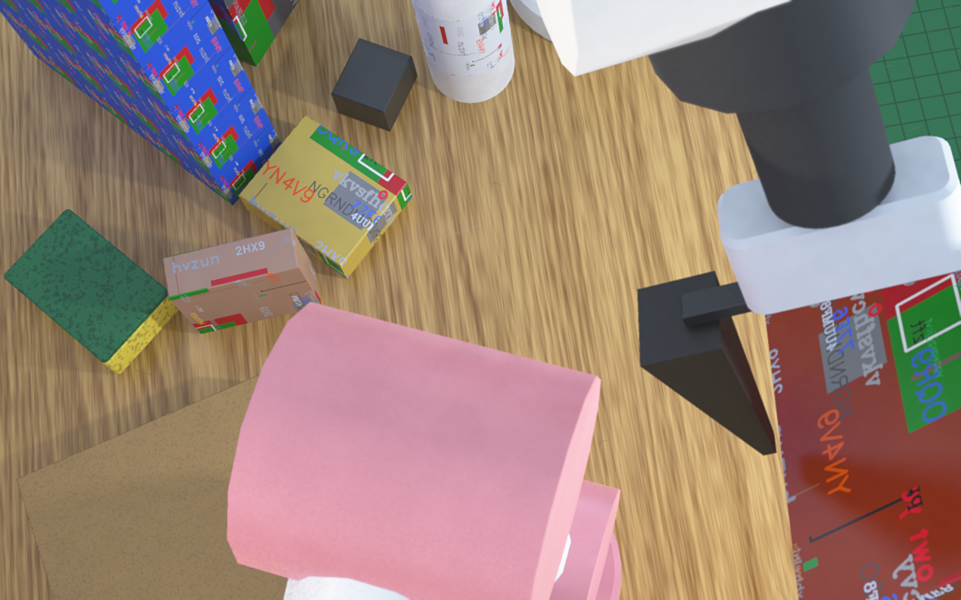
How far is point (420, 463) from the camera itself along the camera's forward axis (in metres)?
0.45

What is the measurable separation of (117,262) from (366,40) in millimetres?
228

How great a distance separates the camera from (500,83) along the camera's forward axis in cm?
101.0

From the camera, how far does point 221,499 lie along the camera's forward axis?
91.2 centimetres

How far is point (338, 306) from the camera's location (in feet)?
3.21

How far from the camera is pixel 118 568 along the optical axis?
0.90 meters

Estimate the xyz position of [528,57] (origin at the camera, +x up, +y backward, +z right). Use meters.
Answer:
(0.171, -1.027, 0.034)

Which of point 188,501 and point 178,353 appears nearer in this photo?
point 188,501

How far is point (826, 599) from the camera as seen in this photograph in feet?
1.86

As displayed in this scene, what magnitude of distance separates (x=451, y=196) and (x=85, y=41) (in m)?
0.26

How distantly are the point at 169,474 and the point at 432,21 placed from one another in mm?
331

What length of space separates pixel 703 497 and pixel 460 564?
0.49 meters

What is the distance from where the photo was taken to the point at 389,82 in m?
1.00

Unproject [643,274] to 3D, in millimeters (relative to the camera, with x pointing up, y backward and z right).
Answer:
(17, -967, 108)

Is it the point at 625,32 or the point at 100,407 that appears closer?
the point at 625,32

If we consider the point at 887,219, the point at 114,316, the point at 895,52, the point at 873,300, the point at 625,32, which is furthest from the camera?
the point at 895,52

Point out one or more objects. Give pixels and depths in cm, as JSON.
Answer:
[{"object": "box", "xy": [242, 280], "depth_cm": 91.0}, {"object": "block", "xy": [375, 84], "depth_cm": 99.6}]

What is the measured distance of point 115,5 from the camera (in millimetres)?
764
